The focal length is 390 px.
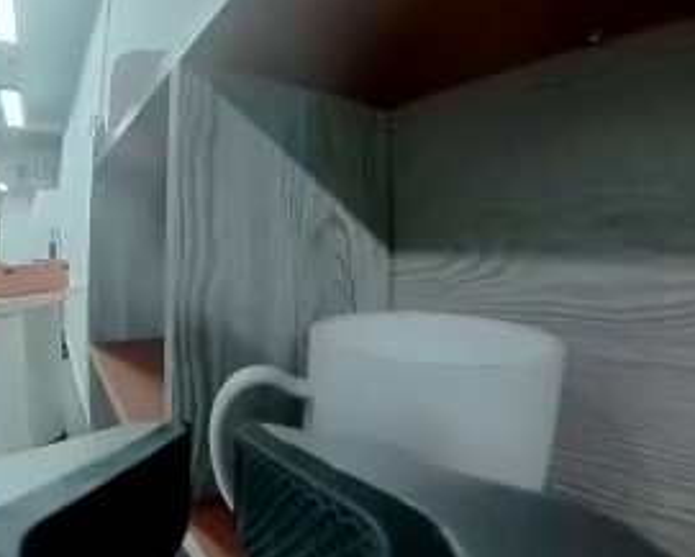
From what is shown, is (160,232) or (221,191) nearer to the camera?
(221,191)

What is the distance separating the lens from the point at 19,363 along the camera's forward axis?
74.2 cm

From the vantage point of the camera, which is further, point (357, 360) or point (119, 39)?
point (119, 39)

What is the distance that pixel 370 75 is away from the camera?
180 millimetres

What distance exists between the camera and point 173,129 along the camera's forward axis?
5.77 inches

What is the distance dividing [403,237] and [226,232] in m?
0.108

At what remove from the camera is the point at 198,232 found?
15.6 centimetres

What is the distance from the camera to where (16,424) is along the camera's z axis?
0.749 m

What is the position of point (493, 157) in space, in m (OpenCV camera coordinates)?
(0.072, -0.056, 0.188)

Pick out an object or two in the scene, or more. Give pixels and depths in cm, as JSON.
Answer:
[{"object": "cup", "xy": [447, 388], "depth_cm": 10.1}]

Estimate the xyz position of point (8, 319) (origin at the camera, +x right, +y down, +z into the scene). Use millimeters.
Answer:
(-801, 126, 701)

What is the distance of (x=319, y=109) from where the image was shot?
0.196m

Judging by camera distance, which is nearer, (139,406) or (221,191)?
(221,191)

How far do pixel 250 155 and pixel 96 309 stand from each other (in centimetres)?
33.8

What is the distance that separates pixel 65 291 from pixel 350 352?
1.095m

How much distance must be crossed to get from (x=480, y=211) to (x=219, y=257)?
128 mm

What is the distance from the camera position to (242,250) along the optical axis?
0.172 meters

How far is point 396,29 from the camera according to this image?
0.137m
